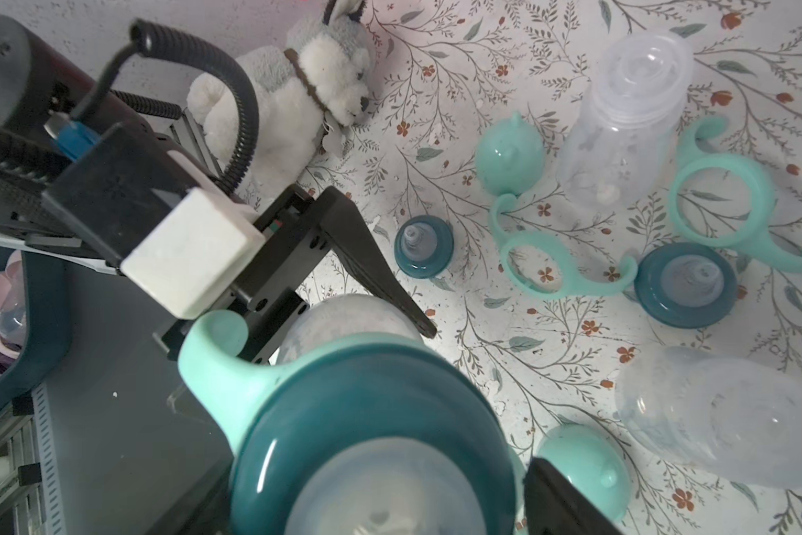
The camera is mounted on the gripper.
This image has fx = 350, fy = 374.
Q: Which direction, left or right, aligns the end effector with the plush dog?
A: left
Q: Tell me whether the jaws would still fall short of the plush dog once pushed 7.2 inches along their axis.
A: yep
Q: up or down in the cam view to aim at the plush dog
A: up
